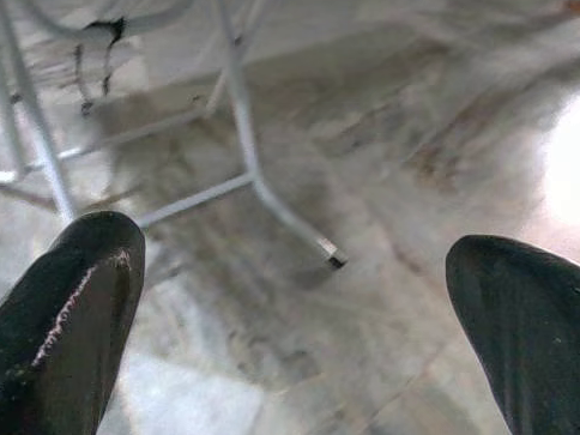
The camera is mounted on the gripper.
Input: How far back from the lens is the spot at pixel x=128, y=414 (centimeters)? Roughly is fine. Write numbers in words.
Output: seventy-two centimetres
Input: What is the distance between the camera and the spot at pixel x=406, y=339 (centimeters)? Roughly is fine. Write numbers in words.
Output: eighty-eight centimetres
Input: Is it the spot at pixel x=412, y=124 or the spot at pixel x=31, y=245 that's closer to the camera?
Output: the spot at pixel x=31, y=245
Input: How far into the scene is the spot at pixel x=560, y=394, counting from the camera (centimeters)? Roughly is fine. Write numbers in words.
Output: seven centimetres
Input: What is the true 3D distance from the spot at pixel x=412, y=124 to the spot at pixel x=31, y=245 (centimeters)? Roughly is fine. Write numbers in words.
Output: ninety-six centimetres
Input: distance from the spot at pixel x=560, y=394 to the spot at pixel x=128, y=414 (centimeters)? Roughly is fine. Write numbers in words.
Output: seventy-six centimetres
Input: Quick one: depth of the spot at pixel x=350, y=167 (centimeters)? Roughly is fine. Write numbers in words.
Output: one hundred sixteen centimetres
Input: Between the spot at pixel x=364, y=231 and the spot at pixel x=406, y=339, what's the distance (centimeters)? Roughly is fine. Write numbers in words.
Output: twenty-four centimetres
